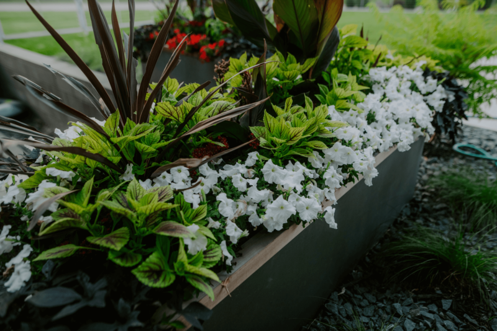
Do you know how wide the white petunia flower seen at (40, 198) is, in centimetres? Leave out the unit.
5.6
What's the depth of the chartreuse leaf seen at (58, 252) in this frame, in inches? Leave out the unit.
26.0
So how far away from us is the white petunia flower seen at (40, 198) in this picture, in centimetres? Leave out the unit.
71.0
